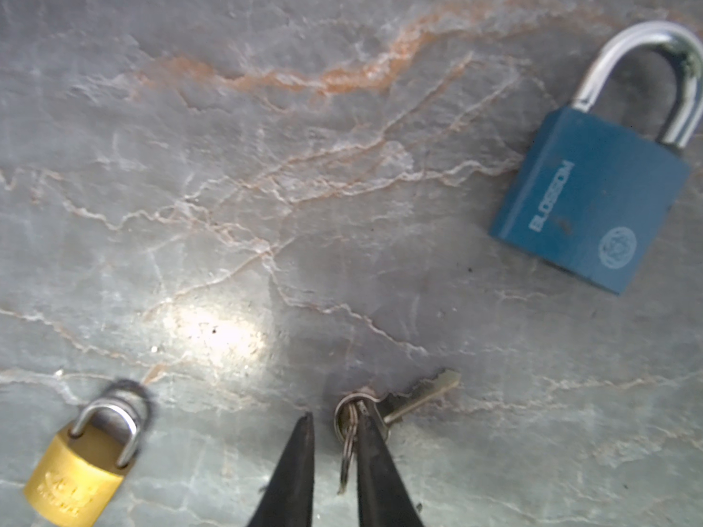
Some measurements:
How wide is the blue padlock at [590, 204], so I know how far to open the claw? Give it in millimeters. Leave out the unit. 37
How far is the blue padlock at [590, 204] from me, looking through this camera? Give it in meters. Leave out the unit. 0.081
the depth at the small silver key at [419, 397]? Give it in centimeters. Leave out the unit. 10.3
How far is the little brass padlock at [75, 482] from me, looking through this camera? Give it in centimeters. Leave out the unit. 10.0
